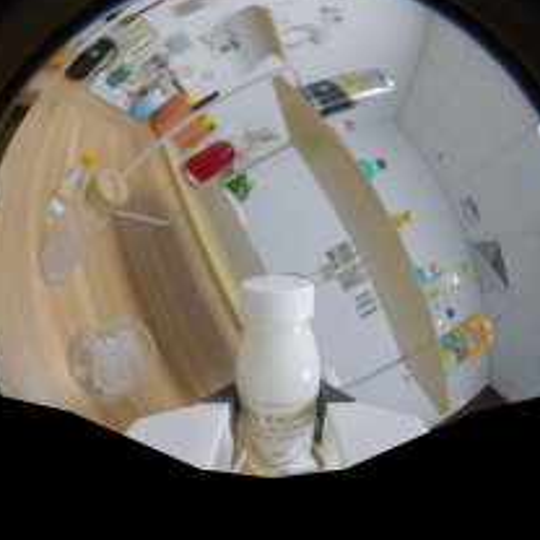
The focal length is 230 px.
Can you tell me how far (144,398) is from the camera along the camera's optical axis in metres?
0.213

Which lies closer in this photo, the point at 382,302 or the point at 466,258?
the point at 382,302

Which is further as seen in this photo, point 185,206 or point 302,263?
point 302,263

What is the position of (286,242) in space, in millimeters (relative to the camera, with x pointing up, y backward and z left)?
(251, -2071, -154)

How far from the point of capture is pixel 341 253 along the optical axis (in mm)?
1968

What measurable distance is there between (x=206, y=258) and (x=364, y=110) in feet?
6.950

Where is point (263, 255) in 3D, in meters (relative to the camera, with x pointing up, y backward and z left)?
(0.134, -2.117, 0.061)

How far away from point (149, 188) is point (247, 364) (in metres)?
0.510

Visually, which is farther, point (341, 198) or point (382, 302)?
point (382, 302)

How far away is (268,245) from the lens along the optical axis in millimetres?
2105

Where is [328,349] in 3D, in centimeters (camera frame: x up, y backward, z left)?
(-74.9, -200.8, -55.1)

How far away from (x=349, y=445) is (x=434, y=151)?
8.013 feet

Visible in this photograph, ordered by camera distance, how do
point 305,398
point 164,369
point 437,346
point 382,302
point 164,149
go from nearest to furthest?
point 305,398, point 437,346, point 164,149, point 164,369, point 382,302

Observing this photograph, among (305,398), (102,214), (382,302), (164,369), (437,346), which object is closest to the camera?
(305,398)

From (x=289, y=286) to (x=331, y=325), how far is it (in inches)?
80.68

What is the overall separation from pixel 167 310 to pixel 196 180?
217 mm

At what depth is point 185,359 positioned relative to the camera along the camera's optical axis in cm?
32.8

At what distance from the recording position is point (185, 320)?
1.253ft

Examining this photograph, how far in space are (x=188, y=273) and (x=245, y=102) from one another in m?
1.129

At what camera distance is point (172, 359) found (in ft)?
0.988

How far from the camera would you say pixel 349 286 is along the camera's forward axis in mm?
1959

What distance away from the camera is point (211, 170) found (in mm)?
249

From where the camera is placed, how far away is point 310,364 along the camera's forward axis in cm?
9.7
